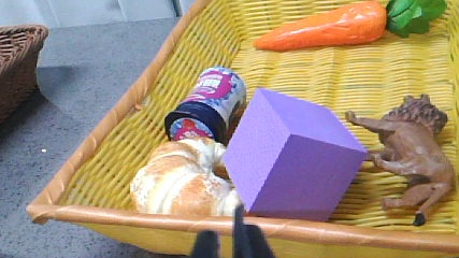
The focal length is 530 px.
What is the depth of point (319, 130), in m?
0.322
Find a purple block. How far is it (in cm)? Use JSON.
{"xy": [293, 158], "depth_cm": 31.0}
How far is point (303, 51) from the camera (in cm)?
55.7
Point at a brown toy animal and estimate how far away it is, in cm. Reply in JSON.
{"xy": [409, 130], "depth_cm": 36.6}
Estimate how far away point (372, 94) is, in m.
0.473
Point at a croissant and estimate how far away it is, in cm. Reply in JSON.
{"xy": [178, 182], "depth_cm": 33.7}
